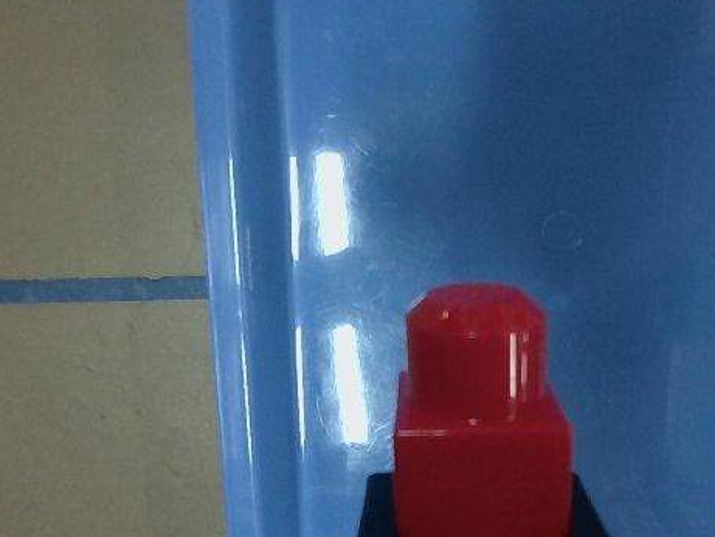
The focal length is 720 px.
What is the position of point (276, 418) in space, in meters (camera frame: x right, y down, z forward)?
(-0.030, 0.057, 0.278)

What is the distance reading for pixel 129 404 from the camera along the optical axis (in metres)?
0.298

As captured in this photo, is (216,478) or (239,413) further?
(216,478)

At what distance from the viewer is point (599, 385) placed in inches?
10.99

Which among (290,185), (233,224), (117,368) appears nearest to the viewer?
(233,224)

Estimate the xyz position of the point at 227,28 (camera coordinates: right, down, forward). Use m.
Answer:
(-0.041, -0.077, 0.233)

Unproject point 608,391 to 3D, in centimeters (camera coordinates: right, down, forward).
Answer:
(10.0, 4.9, 28.0)

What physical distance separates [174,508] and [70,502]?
0.043 meters

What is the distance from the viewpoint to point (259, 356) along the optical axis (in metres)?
0.266

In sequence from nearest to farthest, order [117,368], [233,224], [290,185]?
[233,224] < [290,185] < [117,368]

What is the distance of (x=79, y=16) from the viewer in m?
0.262

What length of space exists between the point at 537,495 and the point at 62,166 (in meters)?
0.227

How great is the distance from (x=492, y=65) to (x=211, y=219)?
0.112m

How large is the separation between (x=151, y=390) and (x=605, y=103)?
0.680 ft

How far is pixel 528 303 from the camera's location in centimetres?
12.0

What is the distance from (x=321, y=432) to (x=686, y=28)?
0.205 metres

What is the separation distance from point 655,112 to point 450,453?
190 millimetres

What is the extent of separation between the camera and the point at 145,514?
31.0 centimetres

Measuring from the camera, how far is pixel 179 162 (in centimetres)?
27.1

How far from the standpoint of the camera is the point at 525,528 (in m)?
0.111

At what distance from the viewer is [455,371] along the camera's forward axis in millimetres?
113

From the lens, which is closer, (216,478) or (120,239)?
(120,239)

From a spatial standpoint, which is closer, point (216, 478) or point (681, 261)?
point (681, 261)
